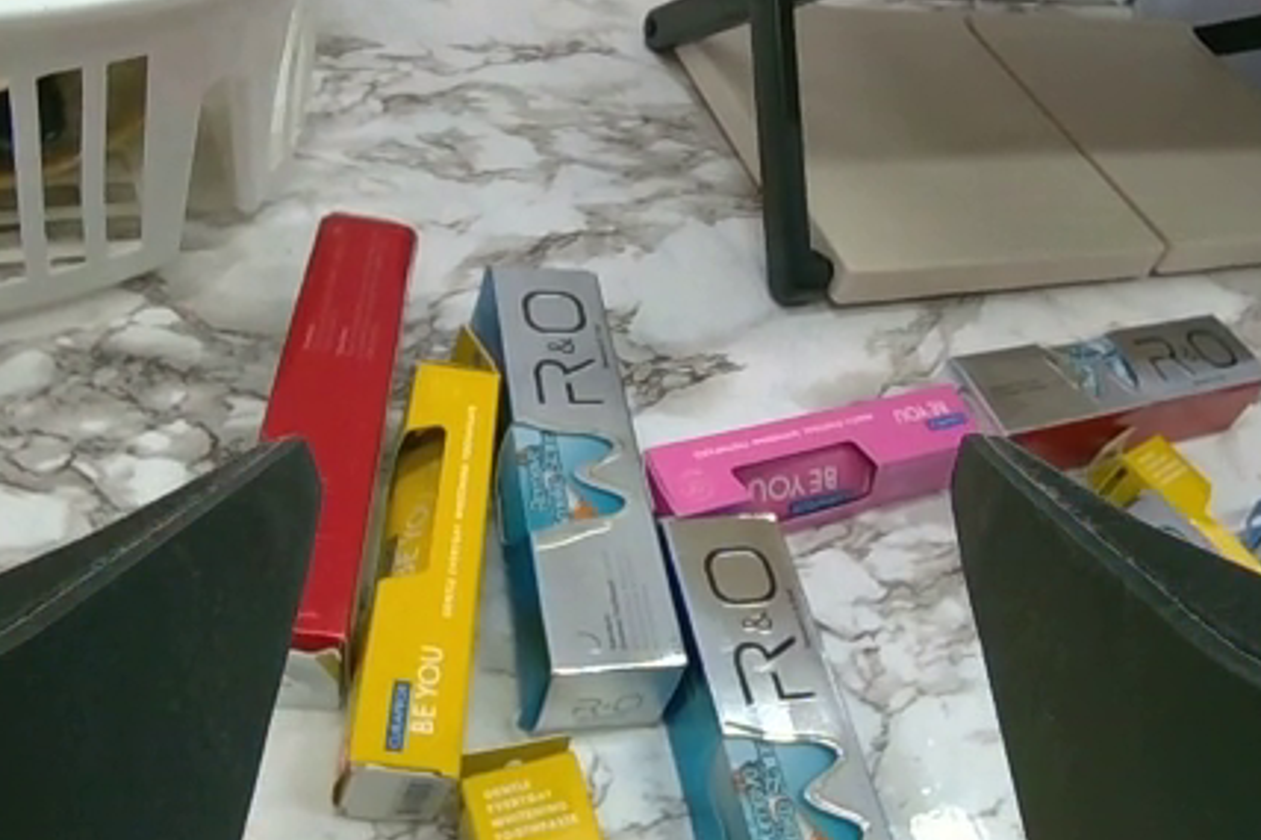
To get to the pink carton seen at (x=808, y=470), must the yellow carton seen at (x=416, y=623) move right or left in the picture?
right
Is the pink carton seen at (x=808, y=470) too wide to be grasped by fingers that can open only to 2.2 cm?
yes
Is the yellow carton seen at (x=416, y=623) down or up from the pink carton seen at (x=808, y=470), going by the image?
down
Based on the photo, is the yellow carton seen at (x=416, y=623) narrow enough to grip with fingers that open to 1 cm?
no
